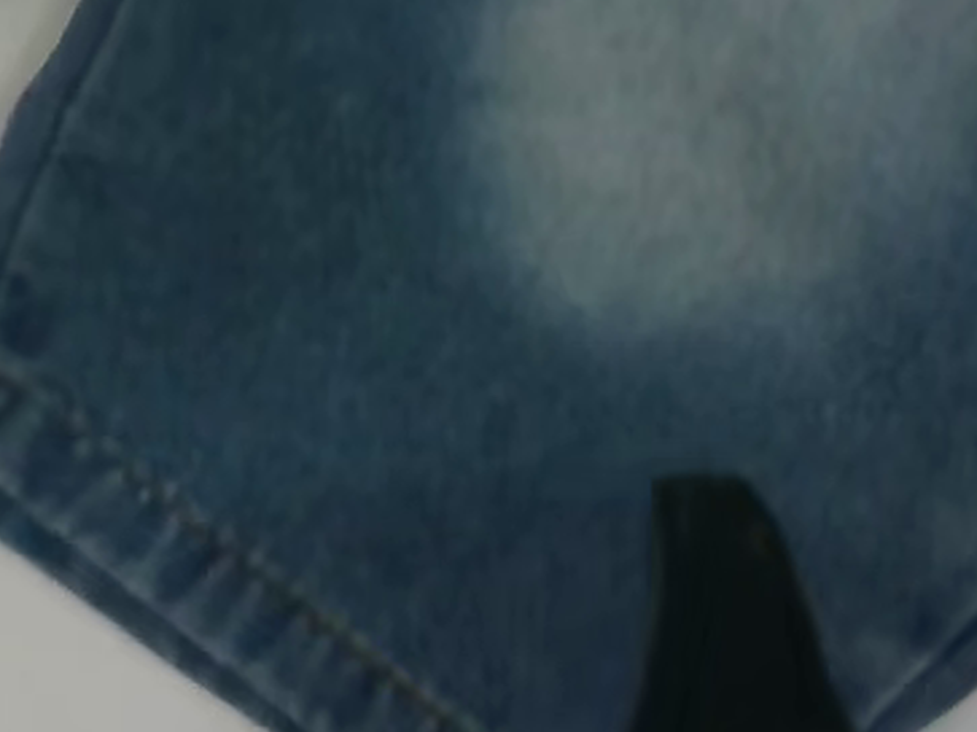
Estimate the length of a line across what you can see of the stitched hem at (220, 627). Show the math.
Real span ~ 2.4 cm
Opposite edges: (187, 671), (269, 565)
Span in pixels = sqrt((269 - 187)**2 + (671 - 565)**2) = 134 px
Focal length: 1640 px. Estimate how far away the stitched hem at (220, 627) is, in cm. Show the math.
Distance from the camera = focal length * real span / span in pixels = 1640 * 2.4 / 134 = 29.4 cm
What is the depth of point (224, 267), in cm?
30.6
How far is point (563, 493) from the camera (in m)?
0.303
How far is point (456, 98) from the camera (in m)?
0.307
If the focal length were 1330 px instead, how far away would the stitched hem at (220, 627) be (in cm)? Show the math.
Distance from the camera = focal length * real span / span in pixels = 1330 * 2.4 / 134 = 23.8 cm
